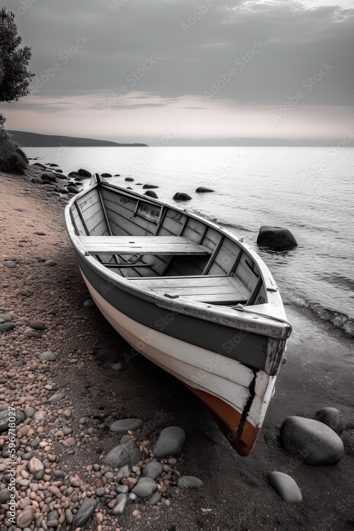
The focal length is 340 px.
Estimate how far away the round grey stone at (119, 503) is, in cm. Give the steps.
Edges: (123, 493), (116, 515)
True span ≈ 20.4 cm
Span in pixels = √((123 − 116)² + (515 − 493)²) = 23 px
Depth = focal length × true span ÷ span in pixels = 340 × 20.4 ÷ 23 = 301.6 cm
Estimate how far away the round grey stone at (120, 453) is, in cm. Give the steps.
Edges: (104, 463), (136, 447)
True span ≈ 36.8 cm
Span in pixels = √((136 − 104)² + (463 − 447)²) = 36 px
Depth = focal length × true span ÷ span in pixels = 340 × 36.8 ÷ 36 = 347.6 cm
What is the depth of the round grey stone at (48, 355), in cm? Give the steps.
Edges: (38, 355), (58, 355)
True span ≈ 27.5 cm
Span in pixels = 58 − 38 = 20 px
Depth = focal length × true span ÷ span in pixels = 340 × 27.5 ÷ 20 = 467.5 cm
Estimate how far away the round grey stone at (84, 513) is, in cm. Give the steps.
Edges: (93, 498), (73, 528)
True span ≈ 30.6 cm
Span in pixels = √((93 − 73)² + (528 − 498)²) = 36 px
Depth = focal length × true span ÷ span in pixels = 340 × 30.6 ÷ 36 = 289.0 cm
